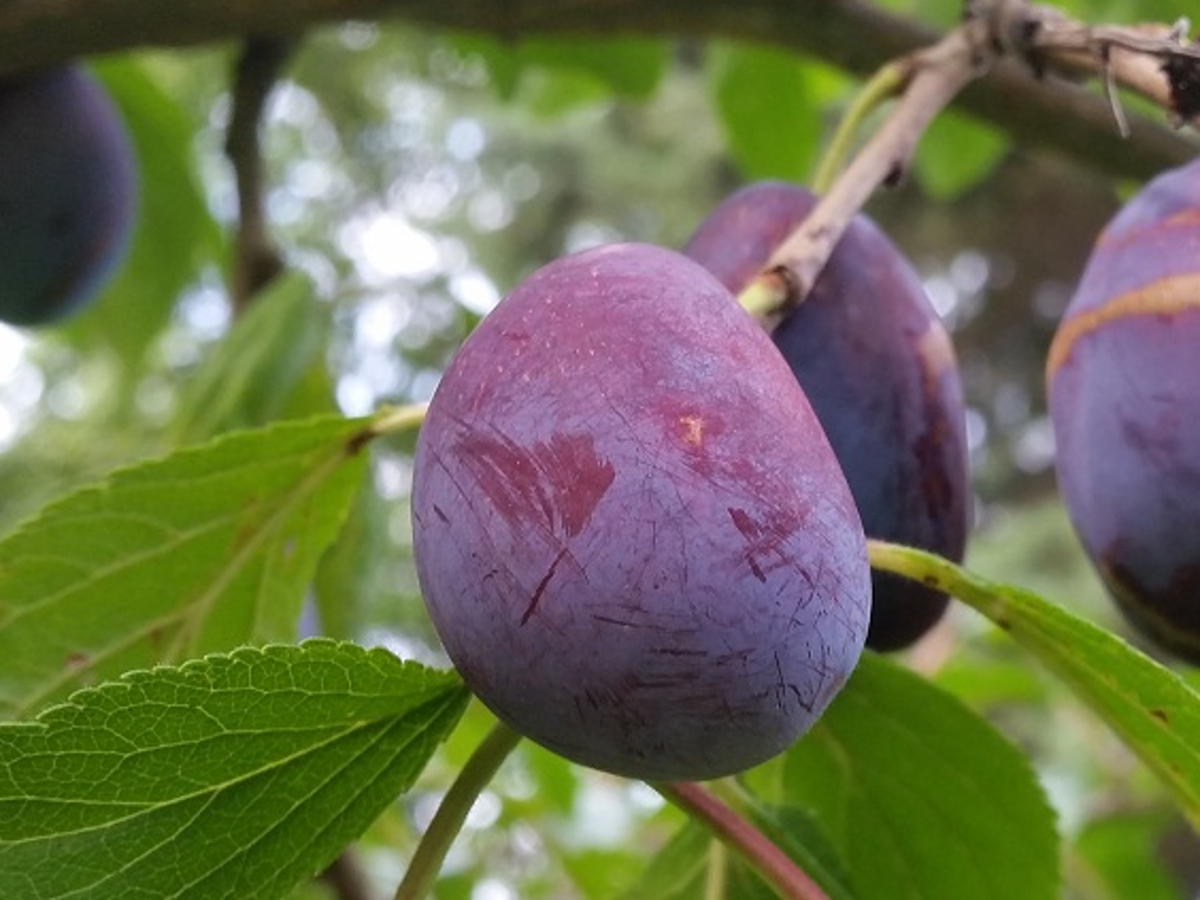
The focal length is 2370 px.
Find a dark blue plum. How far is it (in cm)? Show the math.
Location: (637, 524)
Opposite edges: (550, 267), (726, 773)
Span in pixels = √((726 - 550)² + (773 - 267)²) = 536 px
Physical span ≈ 4.5 cm
Depth = focal length · physical span / span in pixels = 2370 · 4.5 / 536 = 19.9 cm
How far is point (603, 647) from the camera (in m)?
0.19
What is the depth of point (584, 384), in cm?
20.3
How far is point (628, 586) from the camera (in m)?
0.19
